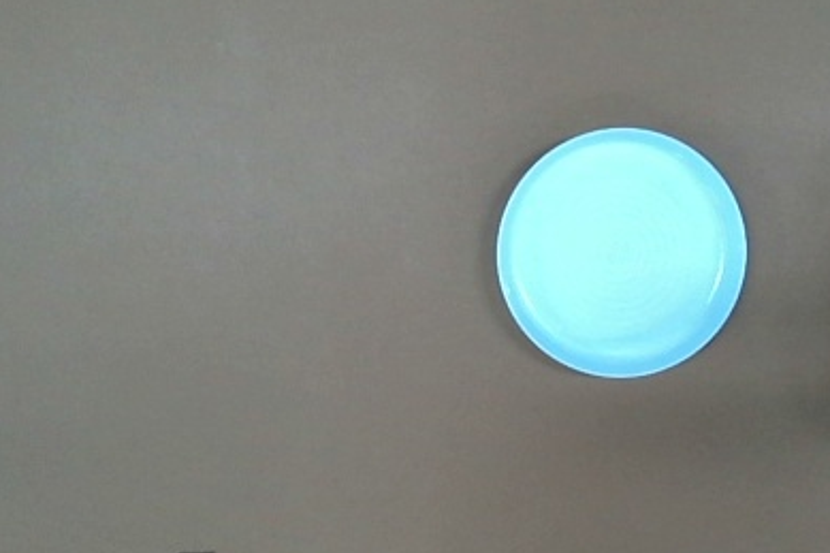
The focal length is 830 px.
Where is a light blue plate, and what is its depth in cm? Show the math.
Position in the image: (624, 248)
Endpoints: (498, 253), (745, 253)
Apparent span = 745 - 498 = 247 px
Real span: about 18.5 cm
Distance = focal length * real span / apparent span = 830 * 18.5 / 247 = 62.2 cm
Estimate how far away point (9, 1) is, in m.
0.61
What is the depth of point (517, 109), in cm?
62.6
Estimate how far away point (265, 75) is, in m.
0.62
